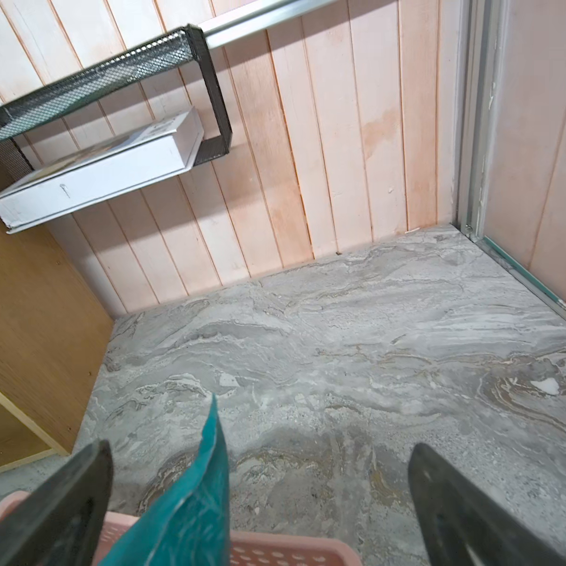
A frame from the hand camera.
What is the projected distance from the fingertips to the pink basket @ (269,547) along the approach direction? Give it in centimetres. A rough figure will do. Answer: Approx. 6 centimetres.
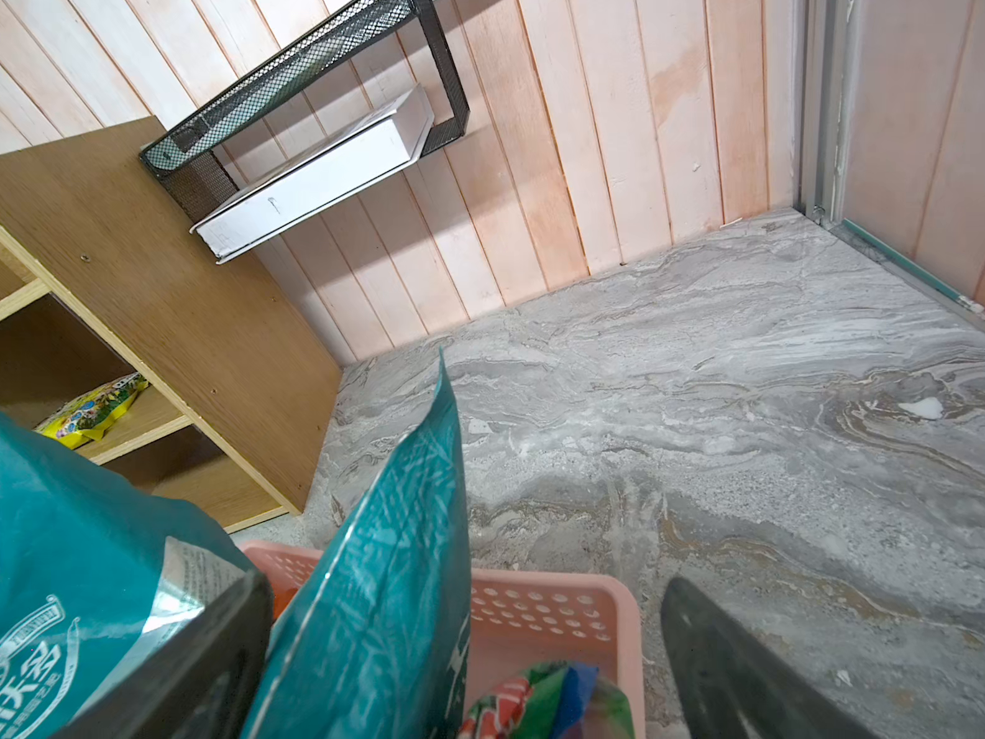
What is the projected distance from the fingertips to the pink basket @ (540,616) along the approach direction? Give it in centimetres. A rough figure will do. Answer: Approx. 11 centimetres.
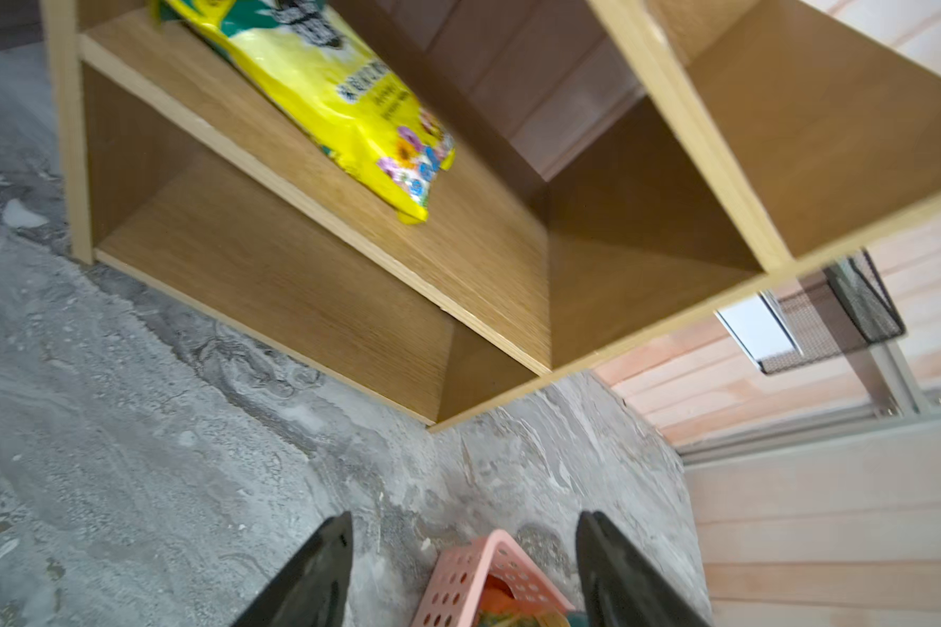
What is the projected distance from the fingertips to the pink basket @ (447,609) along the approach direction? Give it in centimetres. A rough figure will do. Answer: Approx. 9 centimetres.
